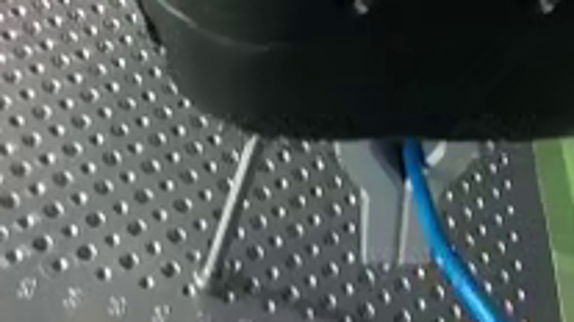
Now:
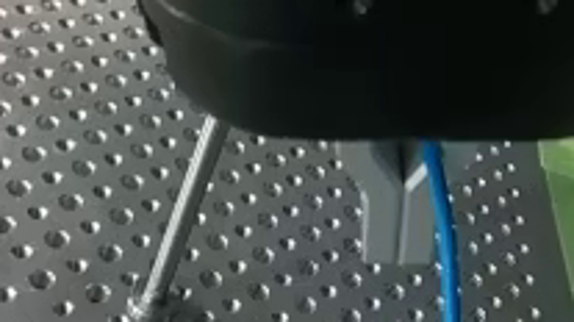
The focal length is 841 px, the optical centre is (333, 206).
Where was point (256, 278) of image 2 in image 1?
[290, 250]
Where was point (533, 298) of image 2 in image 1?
[517, 253]
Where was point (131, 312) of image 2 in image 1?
[196, 282]
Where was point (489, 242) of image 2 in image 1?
[481, 207]
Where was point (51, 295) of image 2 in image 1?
[136, 273]
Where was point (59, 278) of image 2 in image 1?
[141, 259]
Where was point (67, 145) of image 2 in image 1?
[136, 148]
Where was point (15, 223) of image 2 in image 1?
[103, 217]
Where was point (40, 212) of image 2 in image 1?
[120, 206]
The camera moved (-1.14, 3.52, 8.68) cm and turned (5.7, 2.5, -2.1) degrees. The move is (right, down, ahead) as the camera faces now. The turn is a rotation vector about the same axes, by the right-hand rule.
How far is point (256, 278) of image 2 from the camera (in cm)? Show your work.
In image 1: (290, 250)
Lens distortion: small
Without the rotation = (290, 250) rotated by (-5.7, -2.5, 2.1) degrees = (249, 333)
Disparity in y = 333 − 278 = 55 px
Pixels from centre = 333 − 206 = 127 px
Depth = (focal length × move down − pixels from centre × move ahead) / disparity = (841 × 3.52 − 127 × 8.68) / 55 = (2960.32 − 1102.36) / 55 = 1857.96 / 55 = 33.8 cm
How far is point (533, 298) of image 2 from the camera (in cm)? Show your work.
In image 1: (517, 253)
Lens distortion: small
Without the rotation = (517, 253) rotated by (-5.7, -2.5, 2.1) degrees = (477, 343)
Disparity in x = 477 − 533 = -56 px
Pixels from centre = 477 − 333 = 144 px
Depth = (focal length × move right − pixels from centre × move ahead) / disparity = (841 × (-1.14) − 144 × 8.68) / (-56) = (-958.74 − 1249.92) / (-56) = -2208.66 / (-56) = 39.4 cm
